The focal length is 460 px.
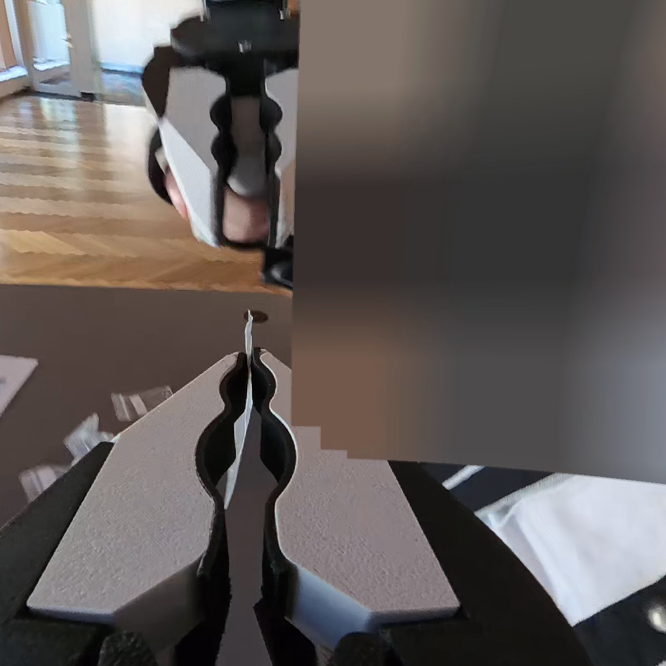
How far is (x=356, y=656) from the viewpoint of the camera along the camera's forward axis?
54 mm

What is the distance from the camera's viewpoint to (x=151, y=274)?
3.083m

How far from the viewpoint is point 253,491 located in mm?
377

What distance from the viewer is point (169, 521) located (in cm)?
7.0

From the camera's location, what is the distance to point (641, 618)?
0.701 feet

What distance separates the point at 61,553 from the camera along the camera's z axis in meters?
0.061

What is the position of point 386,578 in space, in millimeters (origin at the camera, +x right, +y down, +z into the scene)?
(7, 37, 66)

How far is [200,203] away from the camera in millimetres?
168

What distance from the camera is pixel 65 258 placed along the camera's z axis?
305.0 centimetres

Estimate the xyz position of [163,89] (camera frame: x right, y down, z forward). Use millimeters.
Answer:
(-76, -102, 201)

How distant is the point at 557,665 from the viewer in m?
0.058

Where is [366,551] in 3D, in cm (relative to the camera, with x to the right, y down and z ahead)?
(0.5, 3.5, 7.0)

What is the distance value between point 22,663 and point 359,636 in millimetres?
44
